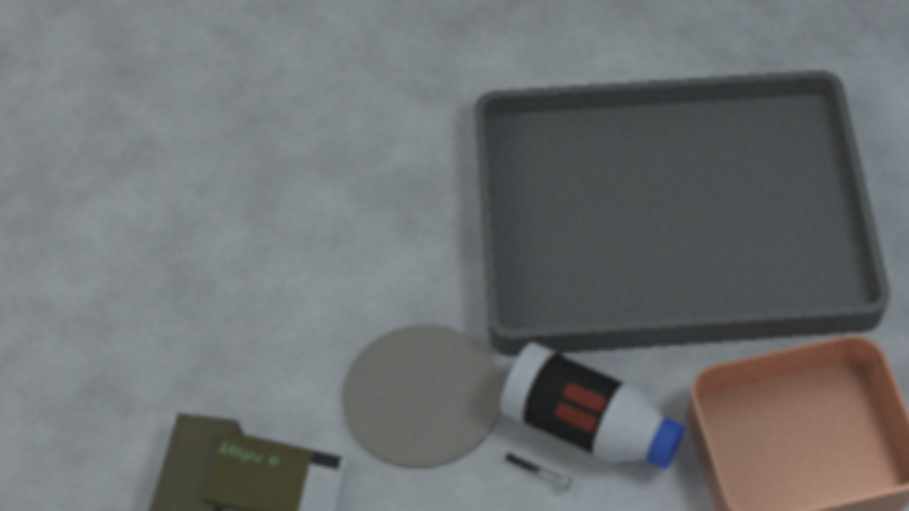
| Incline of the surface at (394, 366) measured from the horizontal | 0 degrees |
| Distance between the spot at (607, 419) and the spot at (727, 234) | 0.19 metres |
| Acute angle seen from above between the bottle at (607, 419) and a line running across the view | 29 degrees |
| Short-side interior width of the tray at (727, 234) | 0.19 metres |
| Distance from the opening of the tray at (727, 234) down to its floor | 0.02 metres |
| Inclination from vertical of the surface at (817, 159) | 90 degrees |
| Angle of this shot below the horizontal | 56 degrees |
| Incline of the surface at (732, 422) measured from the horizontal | 0 degrees |
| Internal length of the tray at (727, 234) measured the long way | 0.25 metres |
